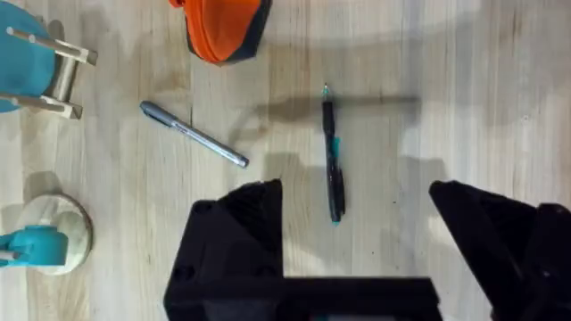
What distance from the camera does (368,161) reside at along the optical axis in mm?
344

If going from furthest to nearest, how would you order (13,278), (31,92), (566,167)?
(13,278) → (31,92) → (566,167)

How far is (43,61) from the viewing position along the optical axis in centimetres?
37.3

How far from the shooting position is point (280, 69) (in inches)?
13.95

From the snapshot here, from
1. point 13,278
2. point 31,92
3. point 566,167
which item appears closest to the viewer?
point 566,167

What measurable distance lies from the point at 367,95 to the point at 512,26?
151 millimetres

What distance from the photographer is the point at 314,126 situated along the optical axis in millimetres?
352

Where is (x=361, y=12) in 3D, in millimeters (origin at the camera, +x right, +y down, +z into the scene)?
(82, -157, 338)

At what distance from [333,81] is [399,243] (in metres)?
0.186

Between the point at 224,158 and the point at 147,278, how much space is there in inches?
6.90

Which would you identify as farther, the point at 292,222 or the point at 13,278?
the point at 13,278

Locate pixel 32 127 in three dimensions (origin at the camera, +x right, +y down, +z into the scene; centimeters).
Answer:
(-31.3, -4.6, 40.6)

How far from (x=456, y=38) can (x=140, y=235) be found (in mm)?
410

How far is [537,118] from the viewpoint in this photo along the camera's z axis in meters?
0.317

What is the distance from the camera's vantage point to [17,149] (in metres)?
0.411

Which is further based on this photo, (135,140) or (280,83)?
(135,140)

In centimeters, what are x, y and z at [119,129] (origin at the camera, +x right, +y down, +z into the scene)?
(-19.4, -4.1, 38.7)

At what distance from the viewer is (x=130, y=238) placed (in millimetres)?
392

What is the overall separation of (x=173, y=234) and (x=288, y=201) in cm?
14.4

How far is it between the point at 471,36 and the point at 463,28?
1.1 cm

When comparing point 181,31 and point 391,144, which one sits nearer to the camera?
point 391,144

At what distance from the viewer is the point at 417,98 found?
0.333m

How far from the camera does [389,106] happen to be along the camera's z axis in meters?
0.338
